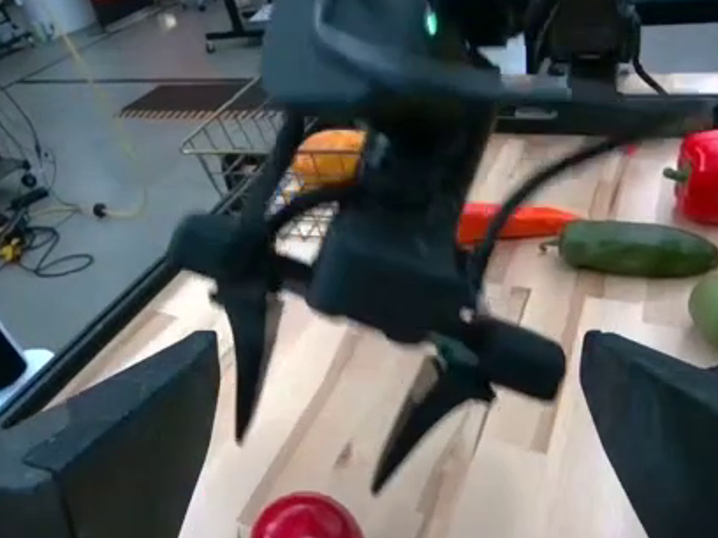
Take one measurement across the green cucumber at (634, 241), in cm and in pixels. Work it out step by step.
Actual size ≈ 4.3 cm
Opposite edges: (632, 274), (636, 223)
Size in pixels = √((636 − 632)² + (274 − 223)²) = 51 px
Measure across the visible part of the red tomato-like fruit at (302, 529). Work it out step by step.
Actual size ≈ 5.7 cm
Opposite edges: (252, 529), (359, 529)
Size in pixels = 359 − 252 = 107 px
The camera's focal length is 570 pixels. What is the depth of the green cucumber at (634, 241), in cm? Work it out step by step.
Distance = focal length × actual size / size in pixels = 570 × 4.3 / 51 = 48.1 cm
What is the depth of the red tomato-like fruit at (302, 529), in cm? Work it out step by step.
Distance = focal length × actual size / size in pixels = 570 × 5.7 / 107 = 30.4 cm
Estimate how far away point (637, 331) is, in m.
0.429
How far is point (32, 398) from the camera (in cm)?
48.7
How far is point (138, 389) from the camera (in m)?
0.079
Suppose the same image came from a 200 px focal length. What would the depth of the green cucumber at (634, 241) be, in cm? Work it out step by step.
Distance = focal length × actual size / size in pixels = 200 × 4.3 / 51 = 16.9 cm
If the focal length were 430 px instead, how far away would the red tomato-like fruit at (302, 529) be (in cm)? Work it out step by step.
Distance = focal length × actual size / size in pixels = 430 × 5.7 / 107 = 22.9 cm
